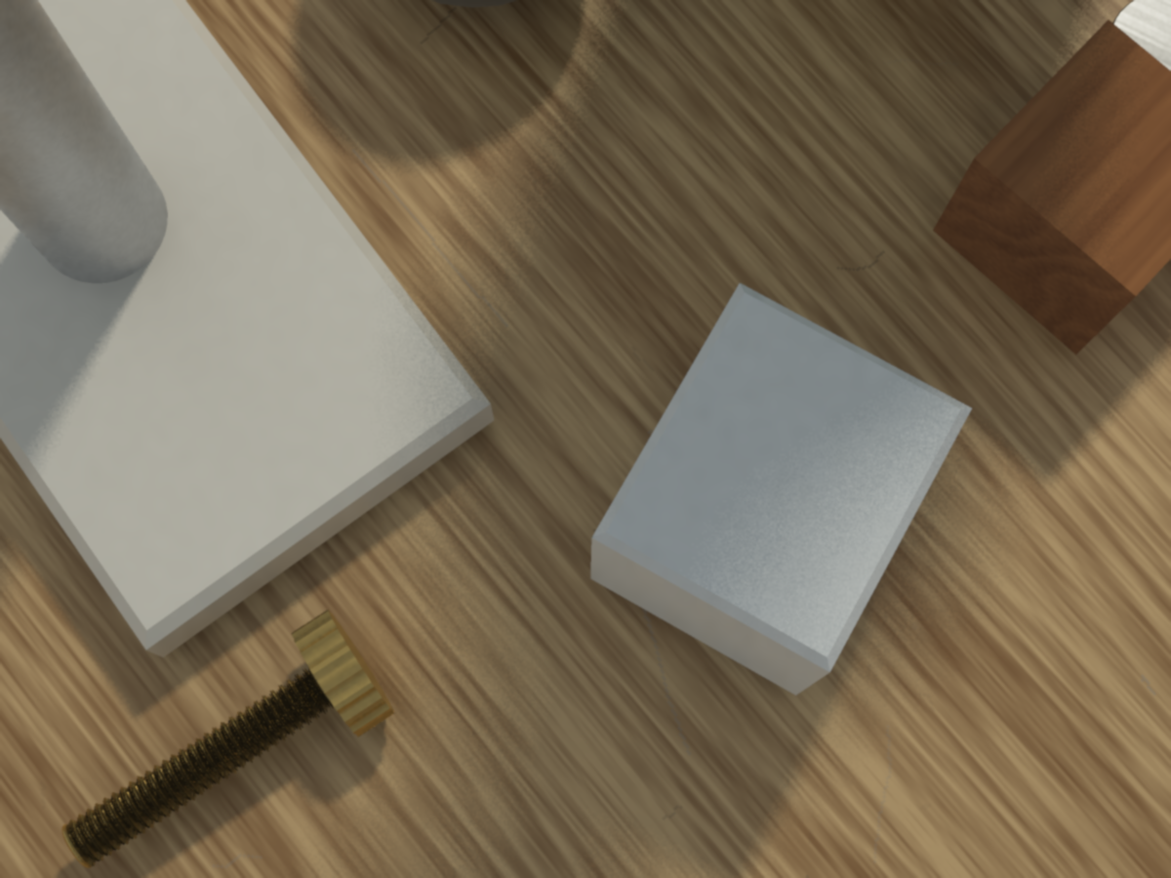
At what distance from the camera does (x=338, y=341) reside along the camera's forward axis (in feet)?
0.89

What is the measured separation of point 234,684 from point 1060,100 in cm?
15.8

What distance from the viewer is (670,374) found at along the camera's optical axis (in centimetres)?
28.6

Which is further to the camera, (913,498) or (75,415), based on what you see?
(75,415)

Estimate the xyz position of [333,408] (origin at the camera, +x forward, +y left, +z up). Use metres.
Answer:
(0.270, 0.040, 0.005)

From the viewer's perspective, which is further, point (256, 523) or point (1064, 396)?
point (1064, 396)

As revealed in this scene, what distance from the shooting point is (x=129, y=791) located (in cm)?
26.0

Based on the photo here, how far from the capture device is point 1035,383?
28.6 cm

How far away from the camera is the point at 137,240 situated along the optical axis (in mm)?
267

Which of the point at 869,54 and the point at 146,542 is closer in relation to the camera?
the point at 146,542

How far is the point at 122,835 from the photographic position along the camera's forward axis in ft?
0.85

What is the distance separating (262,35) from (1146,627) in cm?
18.0

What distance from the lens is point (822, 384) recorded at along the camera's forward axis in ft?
0.80

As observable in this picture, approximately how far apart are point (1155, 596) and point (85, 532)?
0.17 meters

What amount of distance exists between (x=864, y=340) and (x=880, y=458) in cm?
5.1

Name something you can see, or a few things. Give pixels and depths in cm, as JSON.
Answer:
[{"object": "bolt", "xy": [239, 740], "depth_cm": 26.1}]

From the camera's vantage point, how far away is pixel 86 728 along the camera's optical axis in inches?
10.75

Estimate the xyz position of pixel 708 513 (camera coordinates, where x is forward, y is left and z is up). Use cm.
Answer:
(23.9, -1.7, -1.0)
